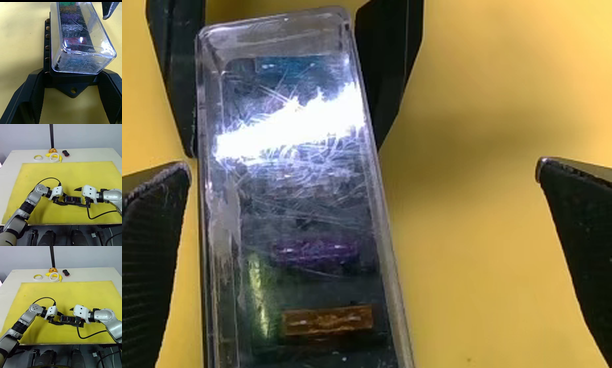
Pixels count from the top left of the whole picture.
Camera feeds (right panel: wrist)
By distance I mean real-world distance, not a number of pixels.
Point (193,2) and point (209,176) are 4.8 centimeters apart.
From the viewpoint of this photo, point (250,45) is 12.8 centimeters away.
The distance from the camera to the small fuses at pixel (318,250) is 11.5 centimeters.
The camera is separated from point (235,70) by 12.5 centimeters.
From the camera's viewpoint, the closer of point (193,2) and point (161,301) is point (161,301).
